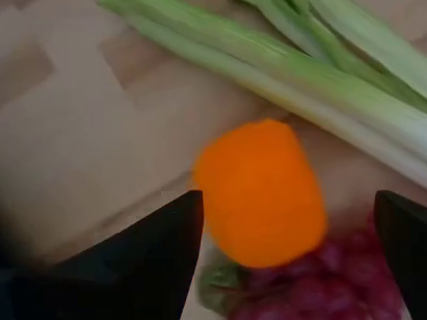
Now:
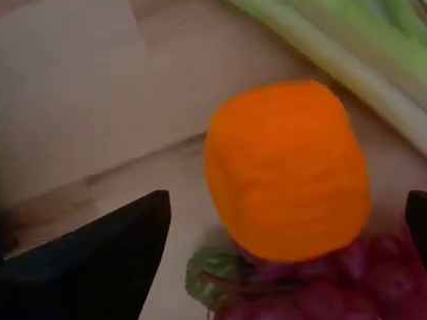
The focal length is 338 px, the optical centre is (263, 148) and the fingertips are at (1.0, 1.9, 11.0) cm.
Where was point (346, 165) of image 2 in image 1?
[303, 188]
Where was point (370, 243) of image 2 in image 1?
[344, 239]
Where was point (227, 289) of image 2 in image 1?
[233, 296]
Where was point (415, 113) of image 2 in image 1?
[362, 131]
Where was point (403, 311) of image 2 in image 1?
[373, 291]
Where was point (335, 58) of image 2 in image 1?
[287, 97]
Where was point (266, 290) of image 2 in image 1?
[264, 292]
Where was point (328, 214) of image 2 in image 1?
[294, 226]
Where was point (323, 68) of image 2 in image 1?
[280, 105]
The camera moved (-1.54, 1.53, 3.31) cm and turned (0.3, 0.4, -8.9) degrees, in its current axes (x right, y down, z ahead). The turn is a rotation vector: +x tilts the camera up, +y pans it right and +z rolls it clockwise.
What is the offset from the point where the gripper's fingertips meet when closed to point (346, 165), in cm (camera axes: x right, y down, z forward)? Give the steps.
In image 1: (303, 188)
Lens distortion: small
Without the rotation = (303, 188) rotated by (-0.3, -0.4, 8.9) degrees = (294, 195)
Shift in x = 294 - 346 = -52 px
Pixels from centre = 294 - 263 = 31 px
Depth = (focal length * move right - pixels from centre * move ahead) / shift = (338 * (-1.54) - 31 * 3.31) / (-52) = (-520.52 - 102.61) / (-52) = -623.13 / (-52) = 12.0 cm
Right of the camera = (x - centre x) * depth / focal length = (346 - 263) * 12.0 / 338 = 2.9 cm
Down from the camera = (y - centre y) * depth / focal length = (165 - 148) * 12.0 / 338 = 0.6 cm
Offset = (right, down, depth) - fingertips = (2.9, 0.6, 12.0) - (1.0, 1.9, 11.0) = (1.9, -1.3, 1.0) cm
Would closing now pinch that exact spot? maybe
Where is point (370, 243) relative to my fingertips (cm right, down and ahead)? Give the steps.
In image 1: (344, 239)
Lens distortion: small
Without the rotation = (344, 239) rotated by (-0.3, -0.4, 8.9) degrees = (326, 252)
Shift in x = 326 - 370 = -44 px
Pixels from centre = 326 - 263 = 63 px
Depth = (focal length * move right - pixels from centre * move ahead) / shift = (338 * (-1.54) - 63 * 3.31) / (-44) = (-520.52 - 208.53) / (-44) = -729.05 / (-44) = 16.6 cm
Right of the camera = (x - centre x) * depth / focal length = (370 - 263) * 16.6 / 338 = 5.3 cm
Down from the camera = (y - centre y) * depth / focal length = (243 - 148) * 16.6 / 338 = 4.7 cm
Offset = (right, down, depth) - fingertips = (5.3, 4.7, 16.6) - (1.0, 1.9, 11.0) = (4.3, 2.8, 5.6) cm
Would closing now pinch that exact spot? no
